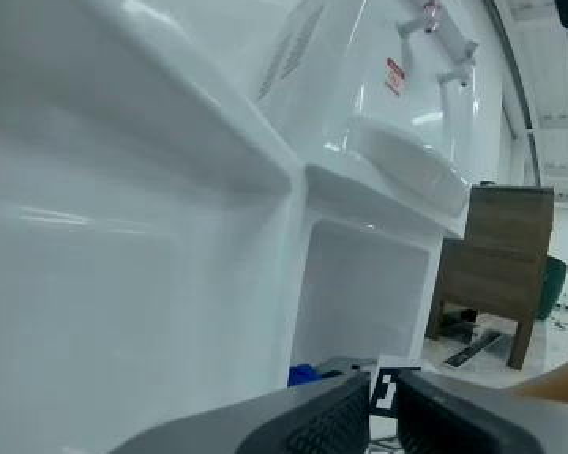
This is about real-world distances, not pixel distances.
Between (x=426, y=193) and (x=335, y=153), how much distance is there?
124 millimetres

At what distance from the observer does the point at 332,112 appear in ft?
0.595

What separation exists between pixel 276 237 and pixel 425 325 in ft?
1.077

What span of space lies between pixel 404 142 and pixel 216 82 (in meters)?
0.161

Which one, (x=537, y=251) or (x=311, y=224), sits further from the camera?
(x=537, y=251)

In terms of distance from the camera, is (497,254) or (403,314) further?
(497,254)

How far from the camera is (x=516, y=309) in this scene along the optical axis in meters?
0.592

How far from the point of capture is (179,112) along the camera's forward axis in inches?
3.48

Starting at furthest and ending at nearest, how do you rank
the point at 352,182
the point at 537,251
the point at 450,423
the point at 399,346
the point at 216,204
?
1. the point at 537,251
2. the point at 399,346
3. the point at 352,182
4. the point at 216,204
5. the point at 450,423

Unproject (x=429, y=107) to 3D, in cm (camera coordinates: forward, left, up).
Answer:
(28.8, -19.7, 18.4)

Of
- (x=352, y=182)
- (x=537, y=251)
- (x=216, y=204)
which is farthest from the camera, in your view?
(x=537, y=251)

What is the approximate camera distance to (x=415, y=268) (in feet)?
1.092

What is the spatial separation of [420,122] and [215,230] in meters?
0.292

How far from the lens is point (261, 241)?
166 millimetres

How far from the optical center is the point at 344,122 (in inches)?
7.23

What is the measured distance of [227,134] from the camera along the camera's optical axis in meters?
0.106

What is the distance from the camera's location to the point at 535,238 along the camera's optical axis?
1.925 feet

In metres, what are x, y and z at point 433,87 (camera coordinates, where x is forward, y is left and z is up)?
(0.293, -0.207, 0.226)

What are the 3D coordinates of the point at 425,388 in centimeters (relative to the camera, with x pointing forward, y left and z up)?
(6.6, -4.9, -6.2)

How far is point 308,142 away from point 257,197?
0.058 meters

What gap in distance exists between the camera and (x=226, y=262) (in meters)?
0.157

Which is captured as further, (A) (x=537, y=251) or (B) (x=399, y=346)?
(A) (x=537, y=251)

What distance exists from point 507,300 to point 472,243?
0.302 m
